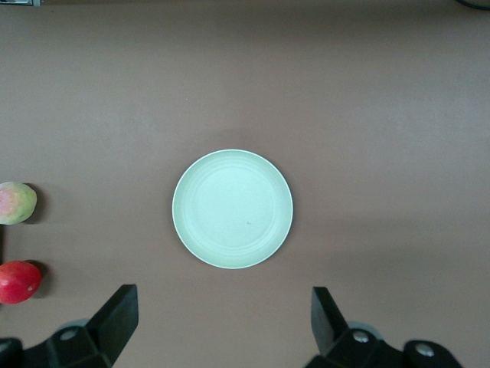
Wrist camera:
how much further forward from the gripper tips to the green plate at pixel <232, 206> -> 41 cm.
